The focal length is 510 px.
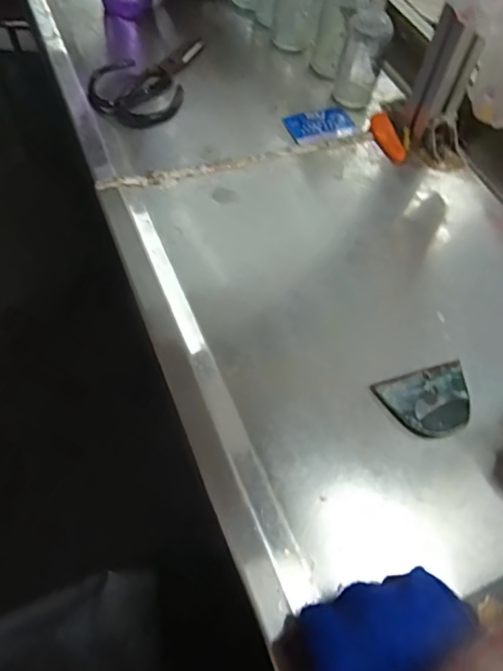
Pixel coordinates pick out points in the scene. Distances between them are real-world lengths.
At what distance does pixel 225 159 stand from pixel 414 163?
0.225 metres

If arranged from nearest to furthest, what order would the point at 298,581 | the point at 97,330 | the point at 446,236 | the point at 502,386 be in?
the point at 298,581, the point at 502,386, the point at 446,236, the point at 97,330

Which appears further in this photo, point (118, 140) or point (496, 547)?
point (118, 140)

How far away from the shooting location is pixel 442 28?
538 mm

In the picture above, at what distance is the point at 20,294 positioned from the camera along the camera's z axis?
43.21 inches

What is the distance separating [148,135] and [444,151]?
1.154 feet

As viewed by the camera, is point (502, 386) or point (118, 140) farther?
point (118, 140)

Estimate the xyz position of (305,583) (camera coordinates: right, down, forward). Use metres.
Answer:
(0.037, 0.167, 0.348)

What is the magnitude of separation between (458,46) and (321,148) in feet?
0.559

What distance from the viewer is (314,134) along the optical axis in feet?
2.015

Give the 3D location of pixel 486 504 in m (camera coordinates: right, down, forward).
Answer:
(0.180, 0.129, 0.392)

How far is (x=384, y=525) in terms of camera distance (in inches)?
14.83

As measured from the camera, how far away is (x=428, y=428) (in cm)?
41.3

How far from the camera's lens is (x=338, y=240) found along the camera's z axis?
0.545 m

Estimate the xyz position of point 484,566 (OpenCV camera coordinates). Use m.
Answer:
(0.166, 0.164, 0.365)

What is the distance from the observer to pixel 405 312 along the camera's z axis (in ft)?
1.618

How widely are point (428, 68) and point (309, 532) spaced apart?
0.504 meters

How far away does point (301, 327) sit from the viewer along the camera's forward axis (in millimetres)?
473

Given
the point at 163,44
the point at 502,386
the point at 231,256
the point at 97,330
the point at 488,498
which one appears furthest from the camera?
the point at 97,330

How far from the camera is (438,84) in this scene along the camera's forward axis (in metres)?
0.565

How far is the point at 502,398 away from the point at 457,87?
362 mm

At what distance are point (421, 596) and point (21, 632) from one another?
0.253 m
